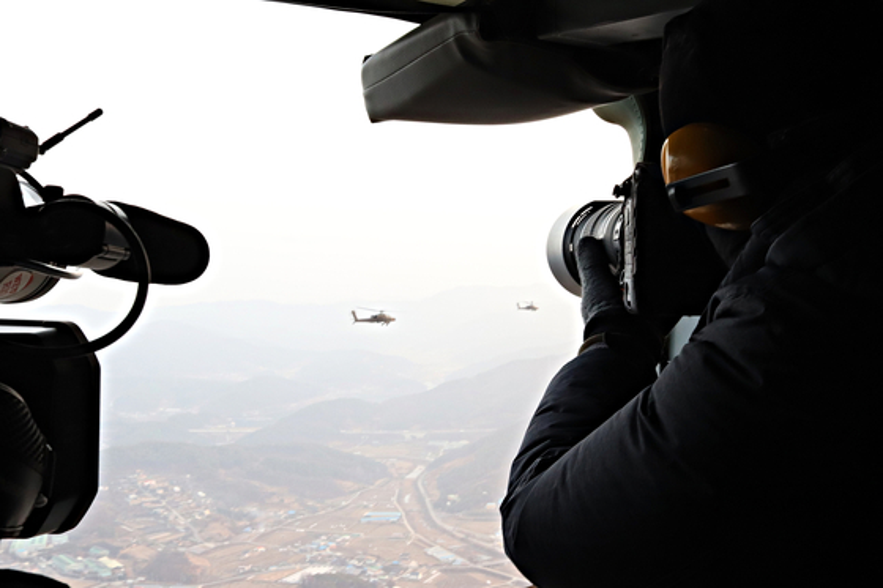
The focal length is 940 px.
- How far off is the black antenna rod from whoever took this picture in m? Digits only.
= 0.719
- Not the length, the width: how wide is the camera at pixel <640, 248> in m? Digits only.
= 0.150
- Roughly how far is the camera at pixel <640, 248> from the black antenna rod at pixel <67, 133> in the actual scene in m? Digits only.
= 0.481
